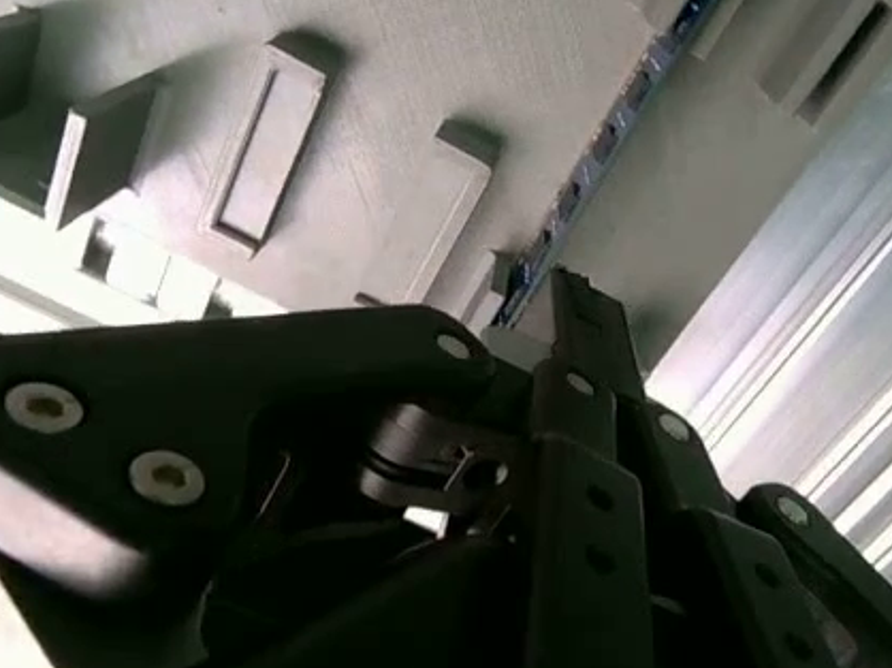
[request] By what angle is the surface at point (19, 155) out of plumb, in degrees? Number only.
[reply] 6
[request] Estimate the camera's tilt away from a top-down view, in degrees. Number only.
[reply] 29
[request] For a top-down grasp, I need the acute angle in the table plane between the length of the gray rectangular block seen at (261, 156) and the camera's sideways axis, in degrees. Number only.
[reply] 64
